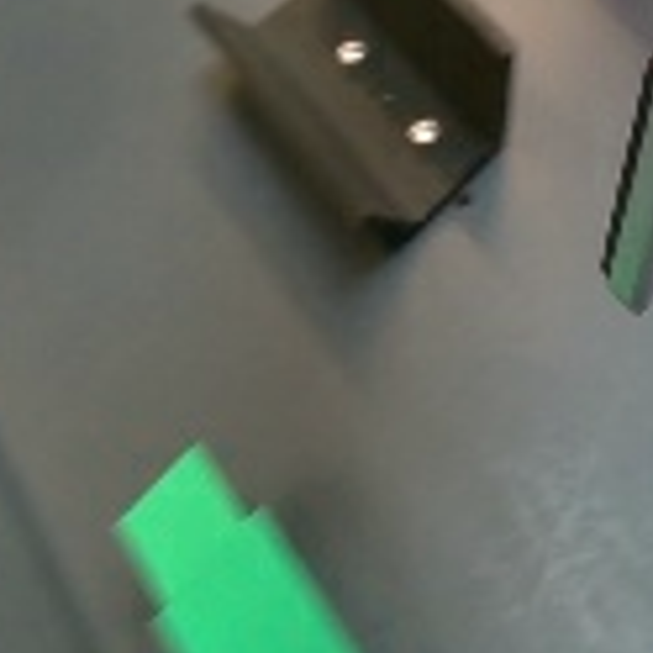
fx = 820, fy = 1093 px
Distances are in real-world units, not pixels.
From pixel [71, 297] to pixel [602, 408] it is 22 cm.
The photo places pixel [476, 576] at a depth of 30 cm.
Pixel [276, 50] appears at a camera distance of 40 cm.
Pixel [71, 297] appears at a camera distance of 36 cm.
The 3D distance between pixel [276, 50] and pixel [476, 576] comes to 21 cm.
